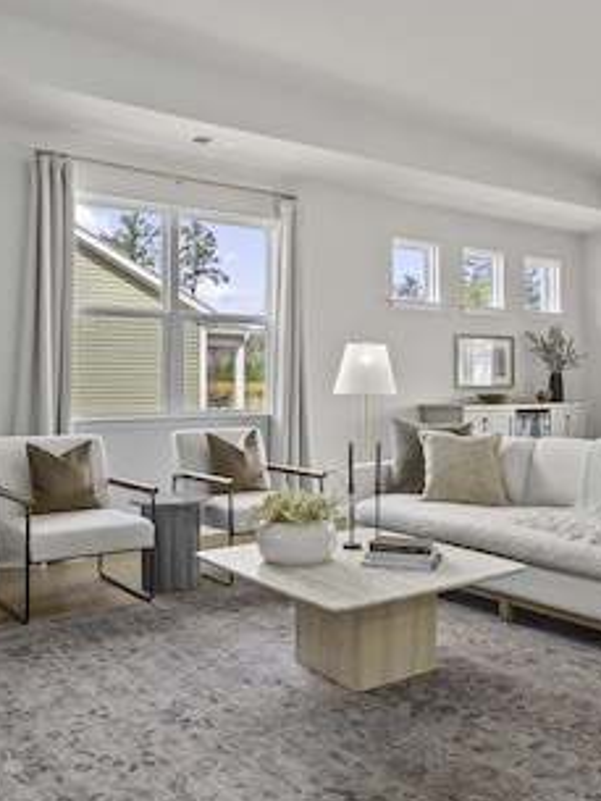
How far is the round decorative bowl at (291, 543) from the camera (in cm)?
292.2
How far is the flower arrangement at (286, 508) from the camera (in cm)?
294.9
